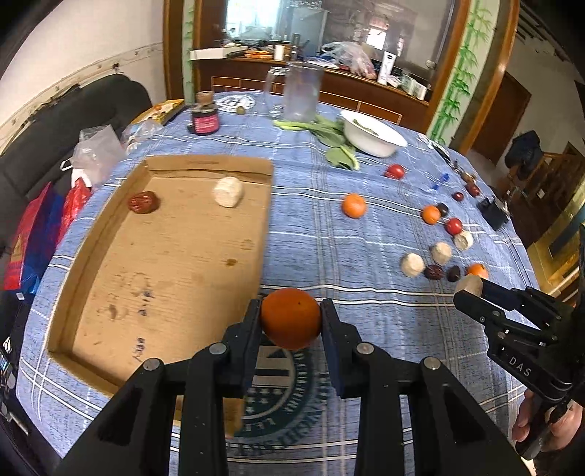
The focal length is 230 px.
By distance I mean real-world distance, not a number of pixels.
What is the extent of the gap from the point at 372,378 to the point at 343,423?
0.141 metres

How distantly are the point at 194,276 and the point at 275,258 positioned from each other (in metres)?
0.088

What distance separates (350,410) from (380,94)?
3.453 ft

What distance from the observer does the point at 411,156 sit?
454 millimetres

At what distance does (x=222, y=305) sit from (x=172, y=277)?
0.204 ft

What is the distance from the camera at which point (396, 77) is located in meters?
0.776

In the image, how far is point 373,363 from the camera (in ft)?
0.213

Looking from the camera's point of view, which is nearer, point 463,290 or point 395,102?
point 463,290

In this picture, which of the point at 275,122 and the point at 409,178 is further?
the point at 275,122

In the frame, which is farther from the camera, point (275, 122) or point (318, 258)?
point (275, 122)

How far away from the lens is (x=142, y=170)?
0.268 metres

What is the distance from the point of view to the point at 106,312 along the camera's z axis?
167 mm

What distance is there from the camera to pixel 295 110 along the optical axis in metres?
0.419

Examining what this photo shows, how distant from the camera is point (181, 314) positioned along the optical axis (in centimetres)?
18.5

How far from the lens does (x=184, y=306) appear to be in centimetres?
19.0

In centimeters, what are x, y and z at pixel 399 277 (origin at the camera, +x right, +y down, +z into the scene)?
(12.9, 3.8, 24.5)

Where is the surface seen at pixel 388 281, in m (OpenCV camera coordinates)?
(0.111, 0.040, 0.239)

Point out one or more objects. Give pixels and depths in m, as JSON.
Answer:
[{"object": "cardboard tray", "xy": [166, 256], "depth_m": 0.217}, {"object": "blue plaid tablecloth", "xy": [329, 227], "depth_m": 0.278}, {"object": "wrinkled dark-red date", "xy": [143, 202], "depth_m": 0.235}]
